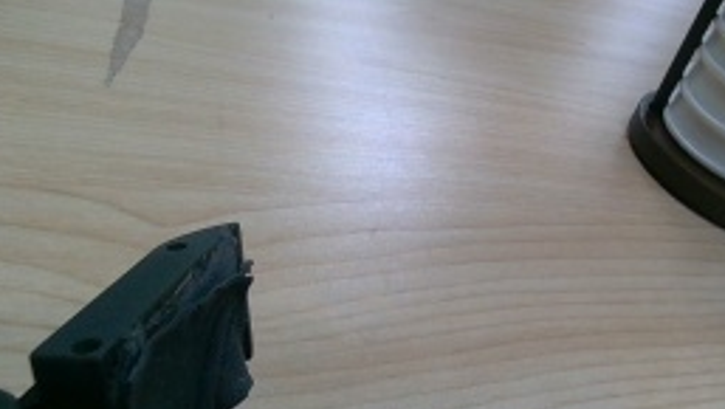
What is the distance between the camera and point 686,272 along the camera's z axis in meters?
0.200

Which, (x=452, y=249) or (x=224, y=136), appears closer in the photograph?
(x=452, y=249)

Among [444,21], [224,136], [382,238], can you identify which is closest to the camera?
[382,238]

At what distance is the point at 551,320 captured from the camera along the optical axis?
6.70 inches

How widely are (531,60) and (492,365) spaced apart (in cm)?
20.3

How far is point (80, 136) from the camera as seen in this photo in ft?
0.634

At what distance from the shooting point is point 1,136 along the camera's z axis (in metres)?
0.186

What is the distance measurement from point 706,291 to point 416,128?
120 mm

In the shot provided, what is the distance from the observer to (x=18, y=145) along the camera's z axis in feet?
0.606

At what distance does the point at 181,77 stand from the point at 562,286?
150mm

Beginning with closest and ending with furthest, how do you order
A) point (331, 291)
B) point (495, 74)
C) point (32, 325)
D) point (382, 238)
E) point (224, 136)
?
point (32, 325) < point (331, 291) < point (382, 238) < point (224, 136) < point (495, 74)

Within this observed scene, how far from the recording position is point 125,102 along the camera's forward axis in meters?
0.210

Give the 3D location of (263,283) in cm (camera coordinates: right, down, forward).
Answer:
(-2.5, 2.1, 16.2)

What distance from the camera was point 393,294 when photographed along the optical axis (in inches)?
6.58

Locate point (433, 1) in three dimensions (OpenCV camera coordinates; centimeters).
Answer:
(4.0, -11.1, 34.2)

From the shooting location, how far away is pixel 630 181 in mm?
239

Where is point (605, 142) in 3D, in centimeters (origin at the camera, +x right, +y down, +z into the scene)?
(10.7, -2.8, 26.1)

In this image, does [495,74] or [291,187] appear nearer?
[291,187]

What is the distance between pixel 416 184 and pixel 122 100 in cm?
9.9

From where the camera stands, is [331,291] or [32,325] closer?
[32,325]

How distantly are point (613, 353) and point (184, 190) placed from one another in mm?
131

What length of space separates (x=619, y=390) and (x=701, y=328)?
4.7cm

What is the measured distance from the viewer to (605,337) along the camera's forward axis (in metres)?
0.169
